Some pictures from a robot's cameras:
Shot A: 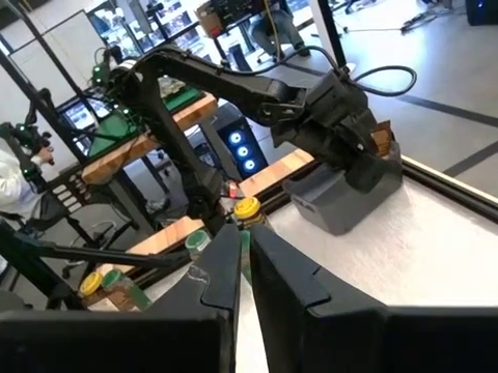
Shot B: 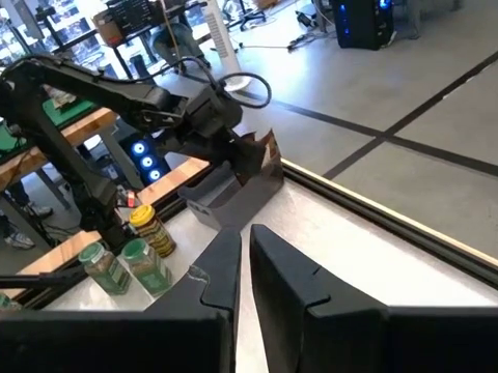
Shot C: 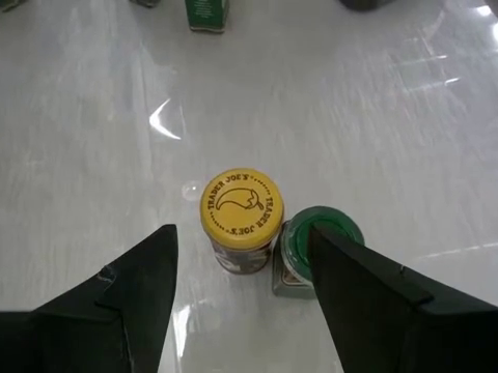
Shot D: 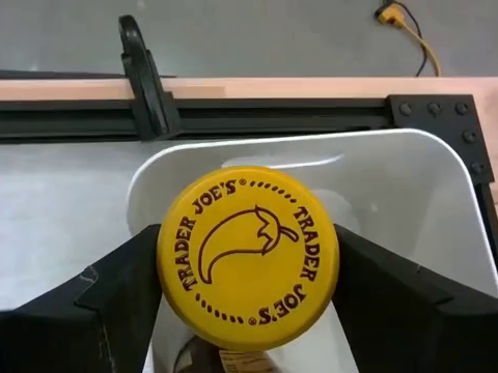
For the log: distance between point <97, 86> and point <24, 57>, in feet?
4 feet
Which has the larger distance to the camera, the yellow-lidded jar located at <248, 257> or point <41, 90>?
Point <41, 90>
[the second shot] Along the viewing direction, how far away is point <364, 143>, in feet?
7 feet
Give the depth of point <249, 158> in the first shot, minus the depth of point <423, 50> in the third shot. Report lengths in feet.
7 feet
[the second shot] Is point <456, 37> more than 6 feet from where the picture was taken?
Yes
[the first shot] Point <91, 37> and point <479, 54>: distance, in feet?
14 feet
